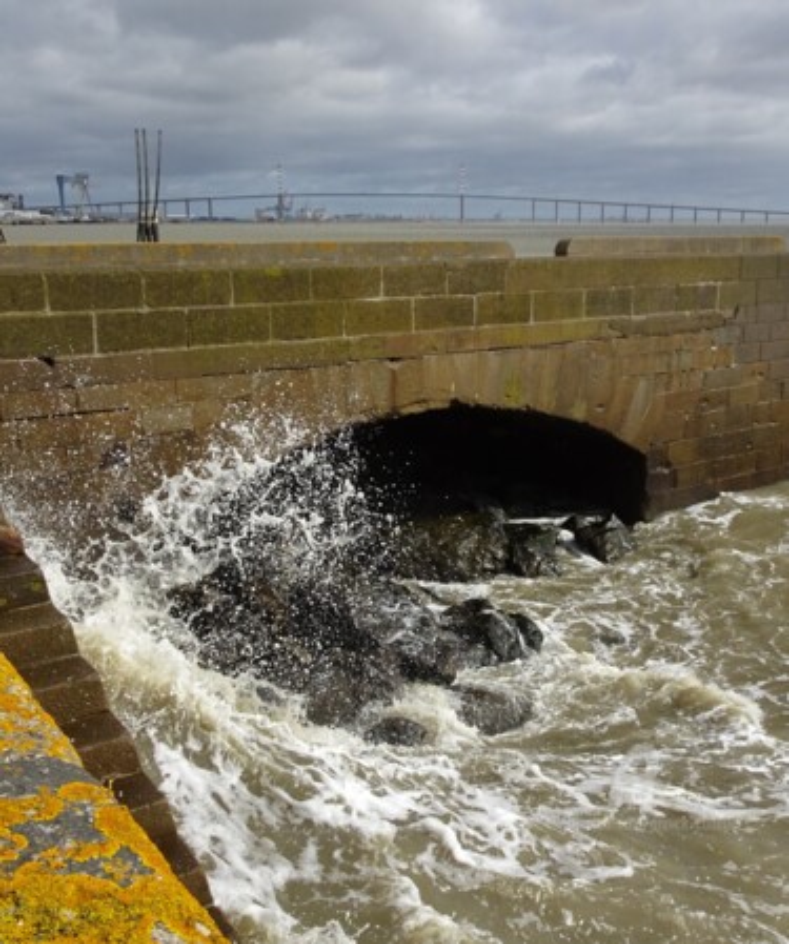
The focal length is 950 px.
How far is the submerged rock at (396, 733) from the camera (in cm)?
506.2
